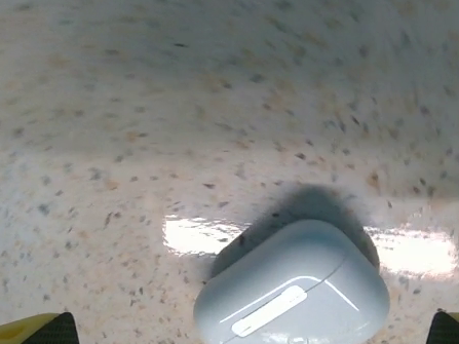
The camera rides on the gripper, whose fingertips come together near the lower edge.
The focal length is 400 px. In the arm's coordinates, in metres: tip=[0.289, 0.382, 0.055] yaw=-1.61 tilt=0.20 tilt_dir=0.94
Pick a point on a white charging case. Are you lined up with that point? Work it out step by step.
White charging case: at (291, 301)
Where the gripper would land: (265, 274)
Gap right in the image ≈ 0.007 m
Gap up in the image ≈ -0.009 m
Image right, in the arm's axes = (cos(yaw), sin(yaw)) = (cos(-1.61), sin(-1.61)) = (-0.039, -0.999)
Image up, in the arm's axes = (-sin(yaw), cos(yaw)) = (0.999, -0.039)
Move = gap right × image right + gap up × image up = 0.007 × (-0.039, -0.999) + (-0.009) × (0.999, -0.039) = (-0.009, -0.007) m
Target = tip + move = (0.289, 0.382) + (-0.009, -0.007) = (0.280, 0.375) m
Length of the move = √((-0.009)² + (-0.007)²) = 0.011 m
Lined up (within 0.02 m)? 0.011 < 0.02, so yes
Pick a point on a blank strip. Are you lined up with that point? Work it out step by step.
Blank strip: at (270, 311)
Where the gripper would land: (265, 274)
Gap right in the image ≈ 0.001 m
Gap up in the image ≈ -0.012 m
Image right, in the arm's axes = (cos(yaw), sin(yaw)) = (cos(-1.61), sin(-1.61)) = (-0.039, -0.999)
Image up, in the arm's axes = (-sin(yaw), cos(yaw)) = (0.999, -0.039)
Move = gap right × image right + gap up × image up = 0.001 × (-0.039, -0.999) + (-0.012) × (0.999, -0.039) = (-0.012, -0.001) m
Target = tip + move = (0.289, 0.382) + (-0.012, -0.001) = (0.277, 0.381) m
Length of the move = √((-0.012)² + (-0.001)²) = 0.012 m
Lined up (within 0.02 m)? 0.012 < 0.02, so yes
